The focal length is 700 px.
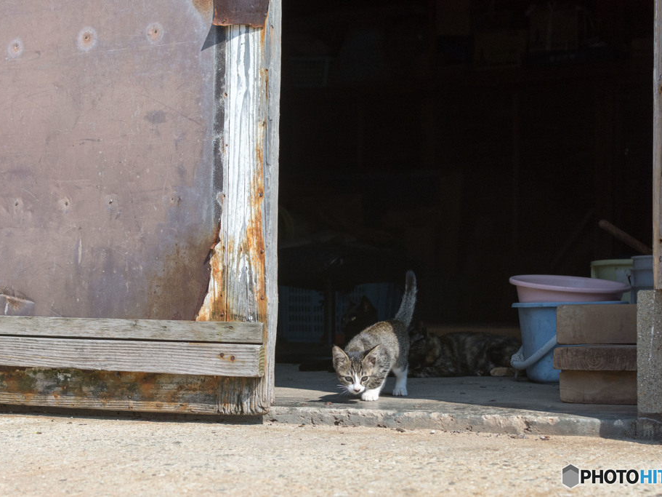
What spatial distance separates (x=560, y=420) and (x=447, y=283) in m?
5.10

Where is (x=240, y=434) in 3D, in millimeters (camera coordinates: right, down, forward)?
(-409, 841, 3184)

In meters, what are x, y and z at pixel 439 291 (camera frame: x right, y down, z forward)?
(1.24, 0.49, 8.10)

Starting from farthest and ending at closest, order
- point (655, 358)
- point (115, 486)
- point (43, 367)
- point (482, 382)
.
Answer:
point (482, 382) > point (43, 367) > point (655, 358) > point (115, 486)

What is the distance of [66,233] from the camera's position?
3.59 m

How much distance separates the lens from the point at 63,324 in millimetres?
3470

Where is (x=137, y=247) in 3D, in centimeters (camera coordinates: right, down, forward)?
(-97, 0, 350)

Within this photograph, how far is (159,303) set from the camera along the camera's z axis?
11.3ft

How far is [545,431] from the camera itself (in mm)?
3117

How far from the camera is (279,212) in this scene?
740 centimetres

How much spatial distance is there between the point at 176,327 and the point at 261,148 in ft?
3.10

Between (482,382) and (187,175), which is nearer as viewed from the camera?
(187,175)

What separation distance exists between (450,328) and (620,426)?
3.33 metres

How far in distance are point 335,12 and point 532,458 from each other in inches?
291

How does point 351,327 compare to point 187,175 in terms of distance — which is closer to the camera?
point 187,175

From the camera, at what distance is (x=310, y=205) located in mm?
7981

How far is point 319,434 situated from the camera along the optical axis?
3.20 m

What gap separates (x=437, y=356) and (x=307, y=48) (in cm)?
476

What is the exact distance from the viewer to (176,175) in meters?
3.46

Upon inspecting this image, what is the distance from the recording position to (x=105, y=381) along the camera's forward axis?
139 inches

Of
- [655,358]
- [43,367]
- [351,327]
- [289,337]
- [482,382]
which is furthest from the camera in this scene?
[289,337]

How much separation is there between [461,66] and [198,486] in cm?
710

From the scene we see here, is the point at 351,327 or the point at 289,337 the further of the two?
the point at 289,337
